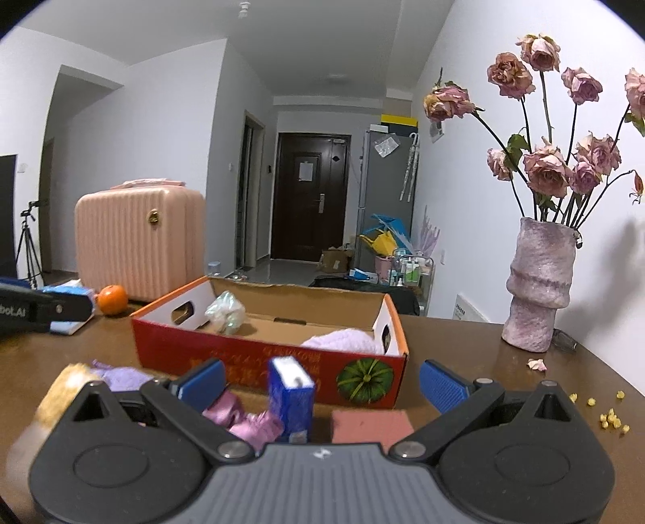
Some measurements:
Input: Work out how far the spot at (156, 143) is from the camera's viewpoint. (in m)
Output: 2.465 metres
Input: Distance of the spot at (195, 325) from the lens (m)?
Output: 0.456 metres
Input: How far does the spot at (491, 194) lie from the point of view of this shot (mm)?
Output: 1117 millimetres
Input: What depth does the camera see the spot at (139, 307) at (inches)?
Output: 20.9 inches
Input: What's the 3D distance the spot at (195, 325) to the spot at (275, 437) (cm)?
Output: 30.2 centimetres
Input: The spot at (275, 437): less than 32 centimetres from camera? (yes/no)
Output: yes
